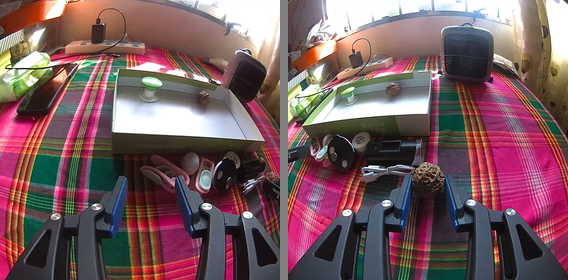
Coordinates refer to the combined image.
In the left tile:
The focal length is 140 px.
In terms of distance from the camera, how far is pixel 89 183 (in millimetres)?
134

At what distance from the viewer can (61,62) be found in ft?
0.972

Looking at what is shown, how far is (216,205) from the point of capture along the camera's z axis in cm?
13.4

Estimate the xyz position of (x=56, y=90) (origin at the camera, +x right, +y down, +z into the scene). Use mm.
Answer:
(-150, -88, 206)

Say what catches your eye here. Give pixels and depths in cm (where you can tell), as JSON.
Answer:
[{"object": "phone", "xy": [46, 93], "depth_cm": 20.0}, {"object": "wipes pack", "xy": [23, 76]}, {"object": "white egg", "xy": [190, 163], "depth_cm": 14.4}]

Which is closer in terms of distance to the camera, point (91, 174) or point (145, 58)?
point (91, 174)

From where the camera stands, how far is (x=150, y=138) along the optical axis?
0.454 feet

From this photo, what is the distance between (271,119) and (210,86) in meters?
0.298

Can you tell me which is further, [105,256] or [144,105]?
[144,105]

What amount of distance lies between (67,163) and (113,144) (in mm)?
59

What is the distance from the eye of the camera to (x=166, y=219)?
4.77 inches

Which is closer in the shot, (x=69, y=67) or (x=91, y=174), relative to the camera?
(x=91, y=174)

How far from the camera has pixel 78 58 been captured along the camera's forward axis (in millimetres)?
324

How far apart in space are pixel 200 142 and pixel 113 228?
12.8 cm

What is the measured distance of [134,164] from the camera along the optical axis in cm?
15.4

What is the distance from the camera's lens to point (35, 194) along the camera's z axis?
0.370ft

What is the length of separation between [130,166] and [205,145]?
0.298 feet

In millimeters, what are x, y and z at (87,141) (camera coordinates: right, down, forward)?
(-64, 1, 163)
